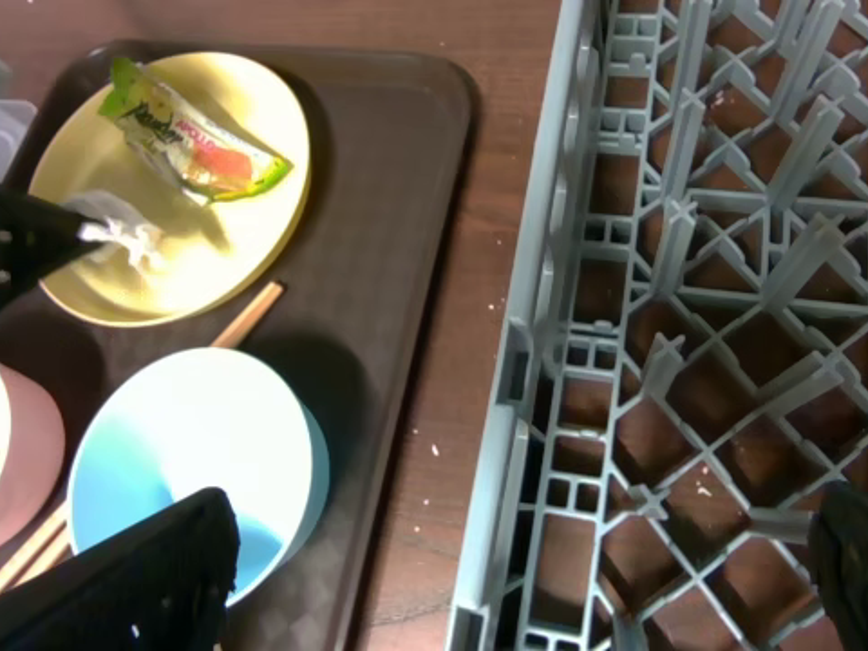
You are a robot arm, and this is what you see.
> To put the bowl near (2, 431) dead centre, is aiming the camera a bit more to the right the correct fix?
no
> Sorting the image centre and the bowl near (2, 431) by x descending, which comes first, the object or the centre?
the centre
